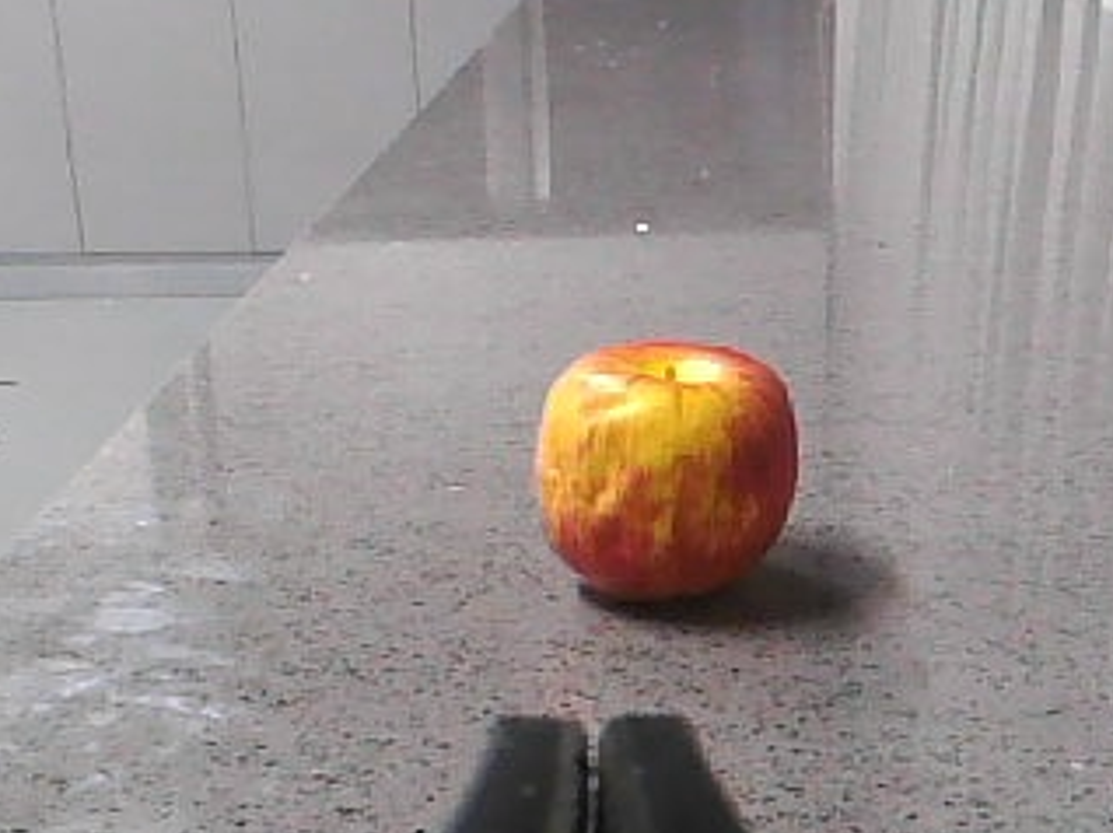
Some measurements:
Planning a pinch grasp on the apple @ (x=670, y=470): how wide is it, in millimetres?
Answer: 69 millimetres
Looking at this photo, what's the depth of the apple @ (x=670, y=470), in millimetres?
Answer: 437 millimetres
